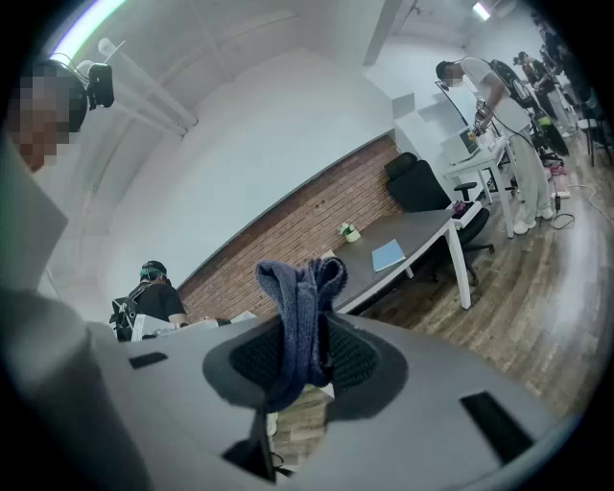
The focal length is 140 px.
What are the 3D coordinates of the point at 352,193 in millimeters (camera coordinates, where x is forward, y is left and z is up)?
(1315, -450, 489)

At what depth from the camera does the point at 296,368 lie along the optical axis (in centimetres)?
8.2

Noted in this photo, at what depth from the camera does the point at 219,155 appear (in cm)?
112.4

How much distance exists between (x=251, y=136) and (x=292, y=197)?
69.5 centimetres

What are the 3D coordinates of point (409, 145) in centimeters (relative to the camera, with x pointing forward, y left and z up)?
(109.2, -102.8, 98.4)

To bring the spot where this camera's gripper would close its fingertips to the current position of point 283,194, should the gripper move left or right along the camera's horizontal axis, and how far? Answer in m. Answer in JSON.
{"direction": "left", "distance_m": 0.183}

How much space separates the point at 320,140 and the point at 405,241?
3.577 feet

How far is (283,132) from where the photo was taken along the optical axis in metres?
1.113

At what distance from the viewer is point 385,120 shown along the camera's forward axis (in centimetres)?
107.2

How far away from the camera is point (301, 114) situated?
109.3 centimetres

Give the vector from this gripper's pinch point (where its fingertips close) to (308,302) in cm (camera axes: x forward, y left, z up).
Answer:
(-1.6, -0.9, 1.5)

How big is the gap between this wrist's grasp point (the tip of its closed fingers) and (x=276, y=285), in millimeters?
28

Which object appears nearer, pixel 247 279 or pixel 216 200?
pixel 216 200

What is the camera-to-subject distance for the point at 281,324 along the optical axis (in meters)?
0.089

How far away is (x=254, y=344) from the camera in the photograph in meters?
0.066

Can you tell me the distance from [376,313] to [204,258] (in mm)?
1800

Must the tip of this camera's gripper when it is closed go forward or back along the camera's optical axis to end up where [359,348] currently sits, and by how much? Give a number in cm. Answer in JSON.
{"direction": "back", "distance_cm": 4.2}

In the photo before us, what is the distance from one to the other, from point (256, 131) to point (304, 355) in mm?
1579

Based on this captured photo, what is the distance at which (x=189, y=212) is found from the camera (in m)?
1.188

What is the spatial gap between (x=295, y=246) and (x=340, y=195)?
25.69 inches

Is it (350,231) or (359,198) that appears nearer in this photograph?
(350,231)

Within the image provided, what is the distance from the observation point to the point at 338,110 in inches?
42.54

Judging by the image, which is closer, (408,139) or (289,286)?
(289,286)

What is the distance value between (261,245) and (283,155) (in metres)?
0.852

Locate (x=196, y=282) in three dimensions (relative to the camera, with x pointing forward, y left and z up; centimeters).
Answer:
(143.7, 129.2, -45.4)
